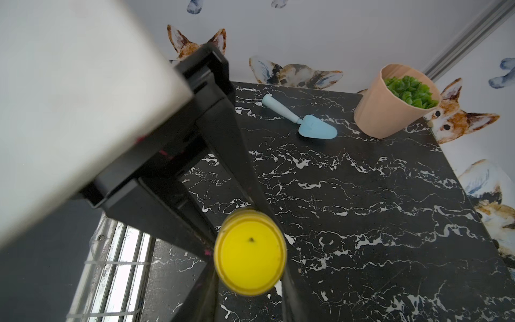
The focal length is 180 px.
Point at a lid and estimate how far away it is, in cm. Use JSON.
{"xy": [251, 251], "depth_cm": 8.0}
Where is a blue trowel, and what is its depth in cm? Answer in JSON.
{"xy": [306, 123], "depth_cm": 44.8}
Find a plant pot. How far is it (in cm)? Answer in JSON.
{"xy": [396, 111], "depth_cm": 37.8}
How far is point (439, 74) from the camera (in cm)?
51.4
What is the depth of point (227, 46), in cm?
47.1
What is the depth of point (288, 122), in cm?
45.7
